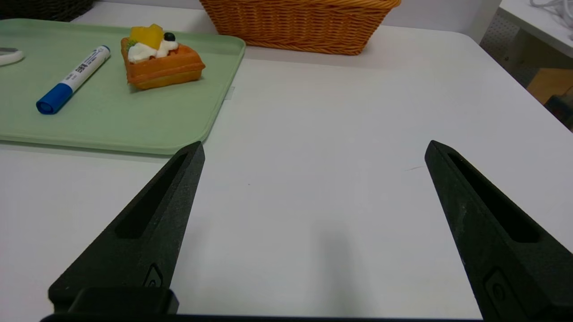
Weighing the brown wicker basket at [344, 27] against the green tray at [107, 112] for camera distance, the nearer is the green tray.
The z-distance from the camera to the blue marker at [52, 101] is 11.5 in.
